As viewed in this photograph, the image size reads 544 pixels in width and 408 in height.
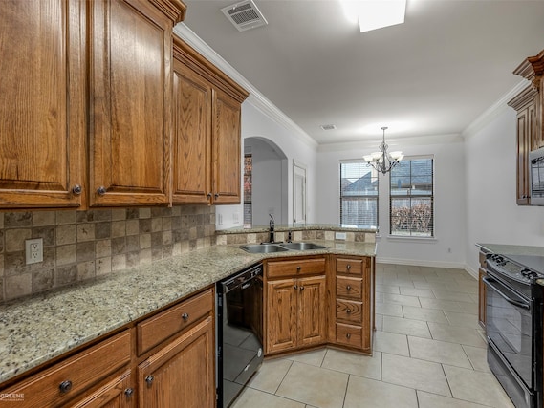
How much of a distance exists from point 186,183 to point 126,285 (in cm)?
75

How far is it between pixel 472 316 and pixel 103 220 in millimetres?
4026

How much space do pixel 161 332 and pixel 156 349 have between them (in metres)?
0.07

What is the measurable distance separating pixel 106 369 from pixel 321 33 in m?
2.64

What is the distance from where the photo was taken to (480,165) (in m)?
4.93

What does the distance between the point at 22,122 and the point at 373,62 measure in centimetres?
293

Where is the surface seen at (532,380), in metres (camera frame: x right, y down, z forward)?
(1.59, 1.09, 1.78)

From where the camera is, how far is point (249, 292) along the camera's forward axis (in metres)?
2.04

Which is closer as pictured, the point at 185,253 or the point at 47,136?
the point at 47,136

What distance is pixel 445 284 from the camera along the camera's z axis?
4689 mm

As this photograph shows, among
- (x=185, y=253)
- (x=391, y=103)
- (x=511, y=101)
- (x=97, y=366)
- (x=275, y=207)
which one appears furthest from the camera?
(x=275, y=207)

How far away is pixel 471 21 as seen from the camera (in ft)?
7.29

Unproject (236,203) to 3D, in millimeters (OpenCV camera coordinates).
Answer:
(-337, -9, 2584)

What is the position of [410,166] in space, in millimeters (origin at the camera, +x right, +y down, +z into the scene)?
(3035, -821, 6242)

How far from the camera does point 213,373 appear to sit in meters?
1.66

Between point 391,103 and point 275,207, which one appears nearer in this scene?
point 391,103

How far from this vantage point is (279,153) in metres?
4.86

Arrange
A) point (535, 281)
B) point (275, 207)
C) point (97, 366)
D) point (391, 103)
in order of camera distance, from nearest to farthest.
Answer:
point (97, 366), point (535, 281), point (391, 103), point (275, 207)

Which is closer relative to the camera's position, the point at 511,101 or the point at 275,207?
the point at 511,101

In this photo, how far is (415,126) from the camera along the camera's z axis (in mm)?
5308

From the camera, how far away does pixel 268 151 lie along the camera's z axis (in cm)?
511

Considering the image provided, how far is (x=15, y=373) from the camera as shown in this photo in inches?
28.5

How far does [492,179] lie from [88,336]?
17.7ft
